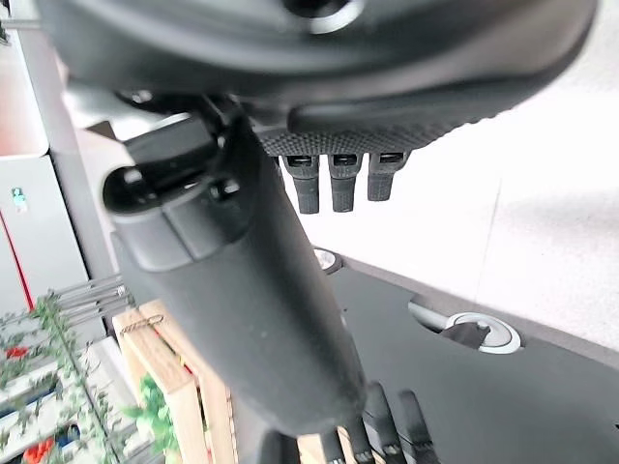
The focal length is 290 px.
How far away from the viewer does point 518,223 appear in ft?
1.69

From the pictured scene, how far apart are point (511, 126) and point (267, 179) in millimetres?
573

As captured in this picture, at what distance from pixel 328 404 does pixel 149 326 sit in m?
0.94

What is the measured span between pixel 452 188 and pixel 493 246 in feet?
0.44

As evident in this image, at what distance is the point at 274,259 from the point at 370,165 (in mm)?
77

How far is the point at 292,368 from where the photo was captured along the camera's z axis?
0.239 ft

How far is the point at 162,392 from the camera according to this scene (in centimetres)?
68.4

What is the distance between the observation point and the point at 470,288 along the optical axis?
600 millimetres

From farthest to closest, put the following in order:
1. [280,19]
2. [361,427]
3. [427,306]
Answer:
[427,306] → [361,427] → [280,19]

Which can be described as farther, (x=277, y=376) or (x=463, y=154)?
(x=463, y=154)

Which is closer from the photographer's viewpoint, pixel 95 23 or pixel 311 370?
pixel 95 23

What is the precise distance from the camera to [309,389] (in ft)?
0.25

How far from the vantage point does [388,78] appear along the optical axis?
1.84 inches

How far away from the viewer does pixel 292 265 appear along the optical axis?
0.07 m

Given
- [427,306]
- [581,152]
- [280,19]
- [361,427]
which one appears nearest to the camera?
[280,19]

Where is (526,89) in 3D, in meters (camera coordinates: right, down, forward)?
(0.039, -0.027, 0.052)

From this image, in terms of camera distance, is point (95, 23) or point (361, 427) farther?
point (361, 427)

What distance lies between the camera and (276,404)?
0.08 metres

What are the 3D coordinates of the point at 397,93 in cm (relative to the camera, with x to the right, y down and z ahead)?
(1.5, -2.5, 5.0)

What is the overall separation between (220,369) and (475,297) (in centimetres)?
64.8

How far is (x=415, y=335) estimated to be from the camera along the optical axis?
23.21 inches

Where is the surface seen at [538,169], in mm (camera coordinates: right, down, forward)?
(380, -114, 476)

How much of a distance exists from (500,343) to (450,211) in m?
0.27
